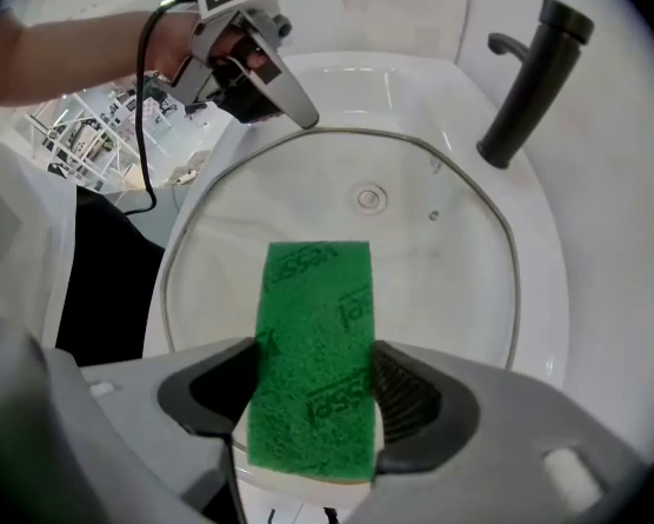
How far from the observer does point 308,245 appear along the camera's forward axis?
109mm

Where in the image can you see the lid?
[454,266]

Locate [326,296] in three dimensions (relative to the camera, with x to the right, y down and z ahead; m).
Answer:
(0.000, 0.019, 0.100)

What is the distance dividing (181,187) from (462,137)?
1986mm

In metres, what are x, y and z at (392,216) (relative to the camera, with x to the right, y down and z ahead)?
(0.102, -0.070, 0.263)

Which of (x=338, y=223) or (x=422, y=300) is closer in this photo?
(x=422, y=300)

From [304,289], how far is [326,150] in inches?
12.18

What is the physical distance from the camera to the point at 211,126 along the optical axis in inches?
66.72

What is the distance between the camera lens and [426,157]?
0.695 feet

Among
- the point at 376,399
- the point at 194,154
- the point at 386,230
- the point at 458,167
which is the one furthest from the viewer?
the point at 194,154

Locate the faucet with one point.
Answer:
(529, 68)

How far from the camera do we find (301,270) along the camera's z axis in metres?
0.104

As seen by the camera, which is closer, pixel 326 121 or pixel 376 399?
pixel 376 399

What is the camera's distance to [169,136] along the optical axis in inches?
69.57

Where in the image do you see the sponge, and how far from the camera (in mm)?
(317, 327), 94 mm

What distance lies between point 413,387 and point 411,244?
21.1cm

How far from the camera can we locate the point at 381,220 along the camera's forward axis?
0.268 metres

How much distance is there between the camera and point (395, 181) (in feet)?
0.910

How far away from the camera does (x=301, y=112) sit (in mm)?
137

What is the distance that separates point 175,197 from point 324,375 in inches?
76.31
